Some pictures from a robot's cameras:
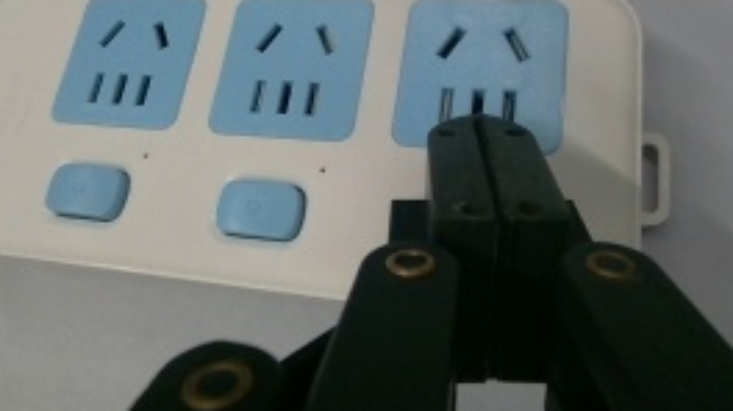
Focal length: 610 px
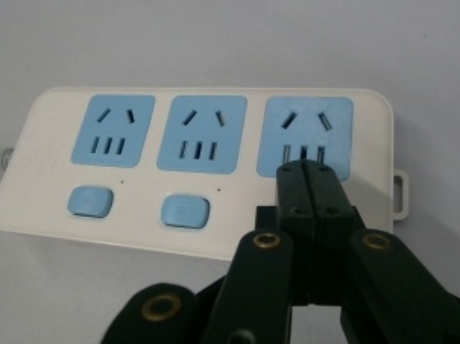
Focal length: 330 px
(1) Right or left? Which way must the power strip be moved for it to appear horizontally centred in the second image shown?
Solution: Right.
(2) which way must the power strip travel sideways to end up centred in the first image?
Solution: Right.
